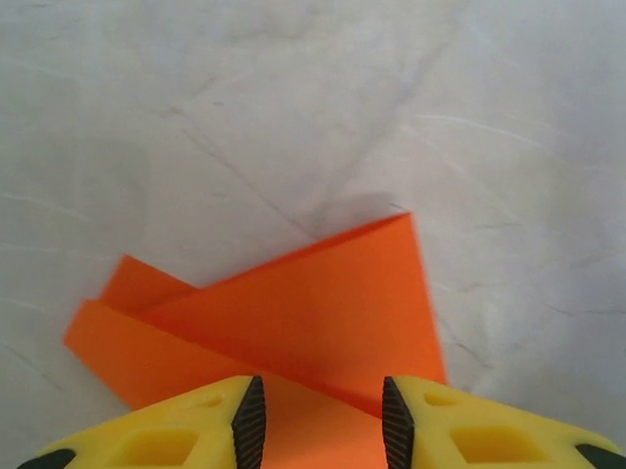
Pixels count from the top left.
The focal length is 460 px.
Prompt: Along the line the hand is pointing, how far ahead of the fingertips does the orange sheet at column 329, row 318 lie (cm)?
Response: It's 2.2 centimetres.

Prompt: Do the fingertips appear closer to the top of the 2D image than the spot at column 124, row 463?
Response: Yes.

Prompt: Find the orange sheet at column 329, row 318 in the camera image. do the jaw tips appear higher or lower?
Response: In the camera image, the jaw tips appear lower than the orange sheet at column 329, row 318.

